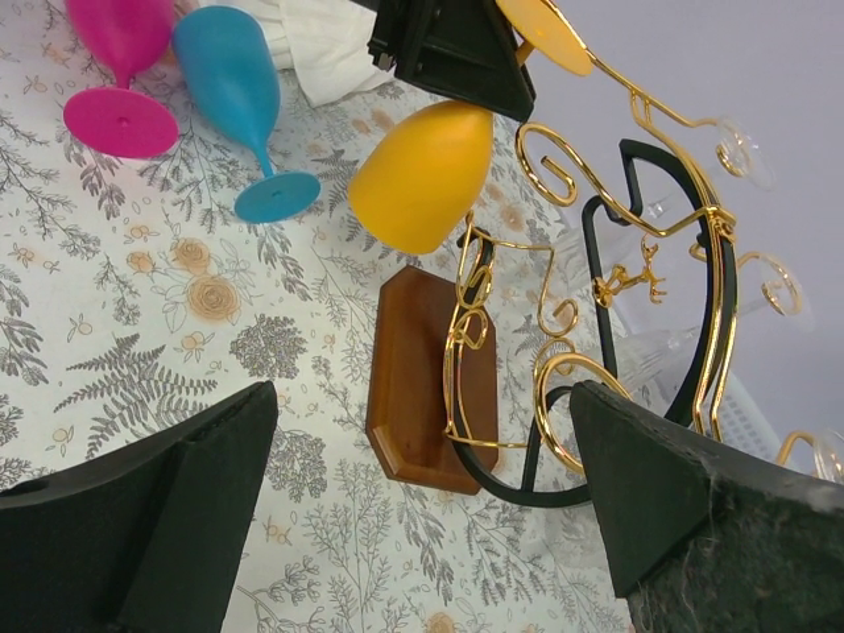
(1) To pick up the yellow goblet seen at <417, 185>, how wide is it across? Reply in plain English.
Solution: It's about 75 mm across.
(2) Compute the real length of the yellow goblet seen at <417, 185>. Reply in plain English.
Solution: It measures roughly 113 mm.
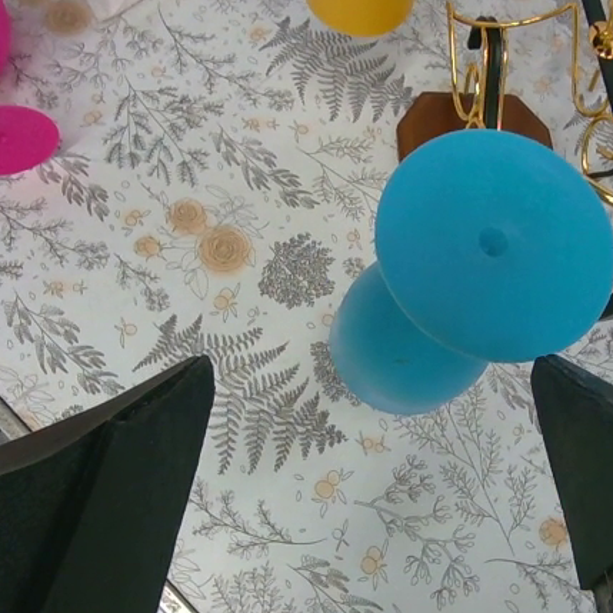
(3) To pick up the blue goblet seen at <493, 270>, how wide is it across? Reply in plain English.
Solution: It's about 68 mm across.
